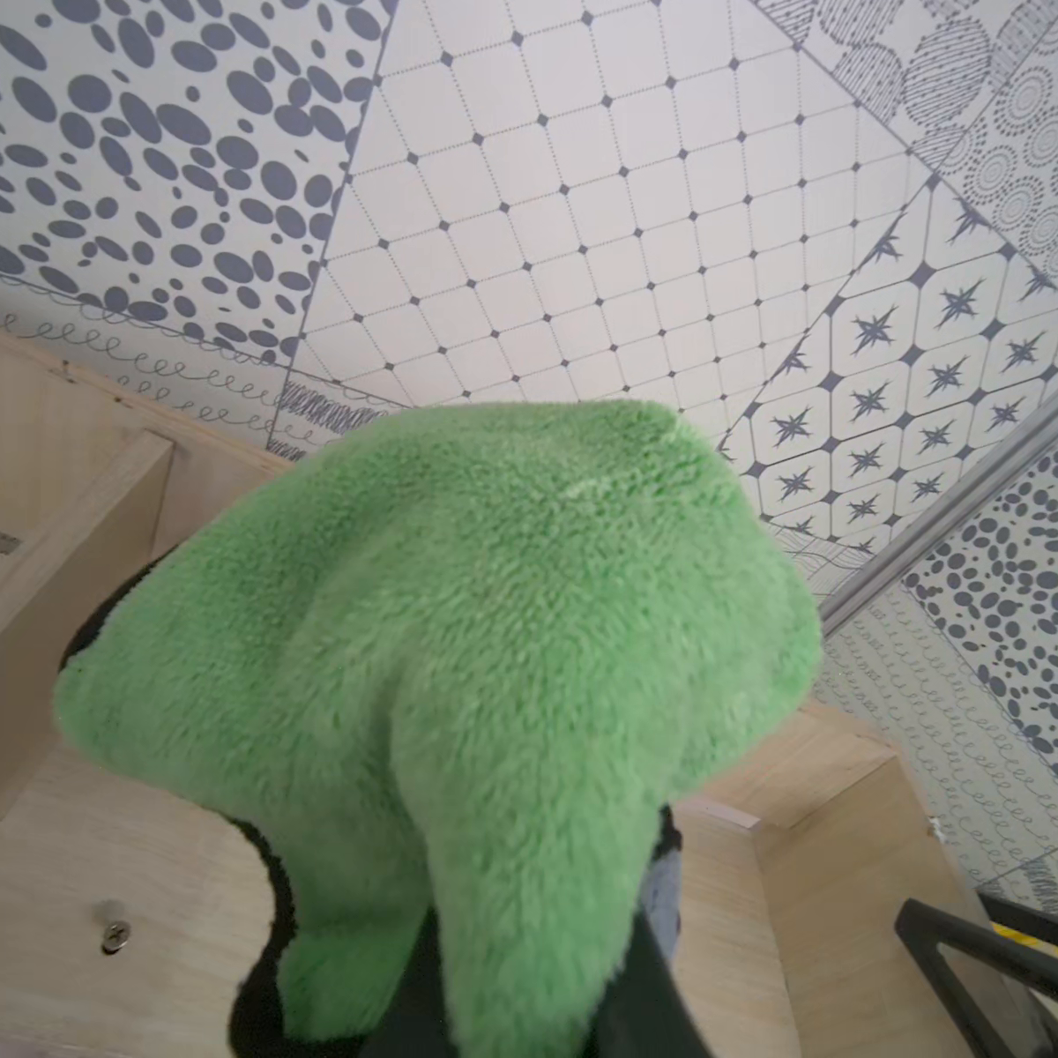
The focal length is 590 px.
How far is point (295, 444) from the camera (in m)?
0.508
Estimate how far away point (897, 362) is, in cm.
61.0
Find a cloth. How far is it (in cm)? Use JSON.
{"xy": [475, 641], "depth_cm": 7.2}
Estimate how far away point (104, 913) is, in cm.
21.3
